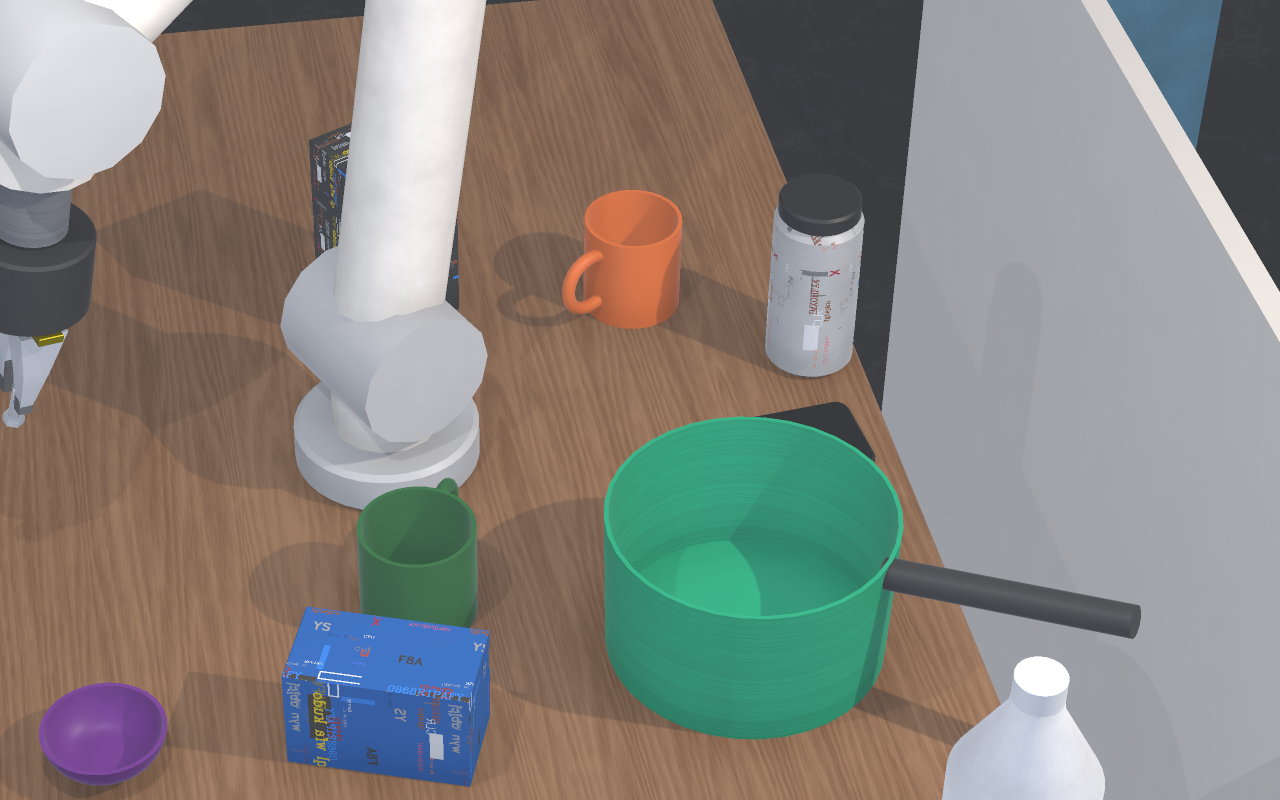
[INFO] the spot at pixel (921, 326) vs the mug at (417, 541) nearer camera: mug at (417, 541)
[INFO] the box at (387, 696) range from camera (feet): 6
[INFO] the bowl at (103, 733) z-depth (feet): 6
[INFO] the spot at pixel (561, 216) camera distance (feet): 8
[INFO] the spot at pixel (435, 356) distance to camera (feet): 7
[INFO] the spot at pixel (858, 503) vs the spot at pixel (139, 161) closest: spot at pixel (858, 503)
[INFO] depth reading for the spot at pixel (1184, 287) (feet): 7
